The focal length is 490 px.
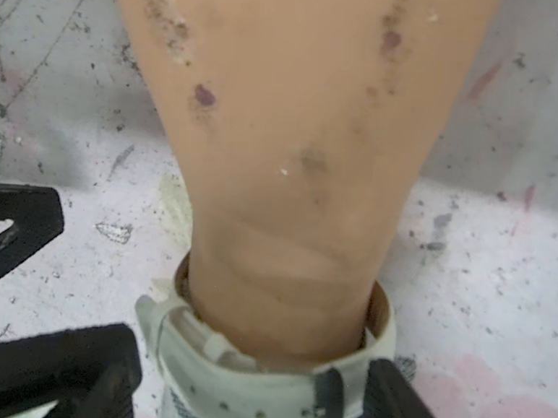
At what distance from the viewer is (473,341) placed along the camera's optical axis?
0.497 ft

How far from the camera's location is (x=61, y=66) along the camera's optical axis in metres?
0.155

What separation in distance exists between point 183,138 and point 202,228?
2.0cm

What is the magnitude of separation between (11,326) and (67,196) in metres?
0.075

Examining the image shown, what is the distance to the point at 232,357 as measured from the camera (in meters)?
0.110

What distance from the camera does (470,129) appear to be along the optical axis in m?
0.126

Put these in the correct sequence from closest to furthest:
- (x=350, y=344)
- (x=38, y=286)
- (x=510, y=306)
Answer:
(x=350, y=344)
(x=510, y=306)
(x=38, y=286)

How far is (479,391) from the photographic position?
158 millimetres

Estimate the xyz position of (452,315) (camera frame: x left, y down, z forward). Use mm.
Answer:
(-49, 27, 150)

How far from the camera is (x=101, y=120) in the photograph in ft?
0.519

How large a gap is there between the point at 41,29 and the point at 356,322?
0.425 ft

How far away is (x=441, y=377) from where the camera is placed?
0.160 metres

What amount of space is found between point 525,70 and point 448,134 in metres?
0.023

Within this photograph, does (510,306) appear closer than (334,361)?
No

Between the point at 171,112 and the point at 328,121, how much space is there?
0.033 meters

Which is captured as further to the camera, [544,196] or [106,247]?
[106,247]

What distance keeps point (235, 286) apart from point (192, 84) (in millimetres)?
43

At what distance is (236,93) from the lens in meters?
0.092

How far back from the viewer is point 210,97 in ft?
0.308

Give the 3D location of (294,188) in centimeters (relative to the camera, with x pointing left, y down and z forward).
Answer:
(-0.3, -0.4, 9.7)

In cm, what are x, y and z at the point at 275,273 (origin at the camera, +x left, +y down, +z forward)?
(0.1, 1.2, 10.7)

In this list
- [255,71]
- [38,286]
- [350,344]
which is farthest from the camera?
[38,286]

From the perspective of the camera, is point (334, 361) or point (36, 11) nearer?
point (334, 361)
